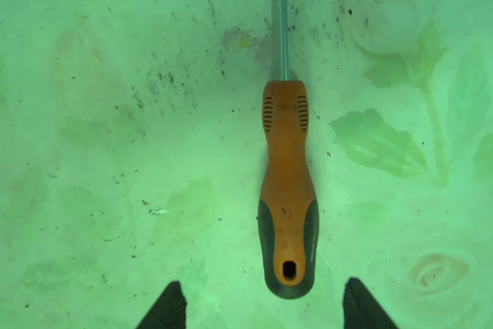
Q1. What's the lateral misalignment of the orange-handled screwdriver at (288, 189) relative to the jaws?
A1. Right 15 mm.

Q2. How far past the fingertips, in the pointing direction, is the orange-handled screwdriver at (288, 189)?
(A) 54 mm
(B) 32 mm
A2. A

